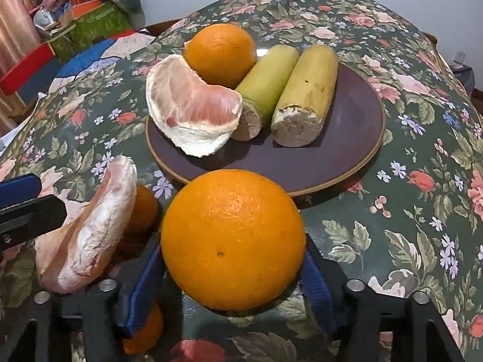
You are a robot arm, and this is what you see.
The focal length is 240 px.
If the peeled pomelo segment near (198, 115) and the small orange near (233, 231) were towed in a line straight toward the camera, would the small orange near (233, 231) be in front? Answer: yes
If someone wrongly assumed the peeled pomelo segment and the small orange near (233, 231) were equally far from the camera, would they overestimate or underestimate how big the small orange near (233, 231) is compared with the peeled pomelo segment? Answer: overestimate
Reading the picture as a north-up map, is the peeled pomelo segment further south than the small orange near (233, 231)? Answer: no
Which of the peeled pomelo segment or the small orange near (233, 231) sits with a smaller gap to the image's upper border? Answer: the peeled pomelo segment
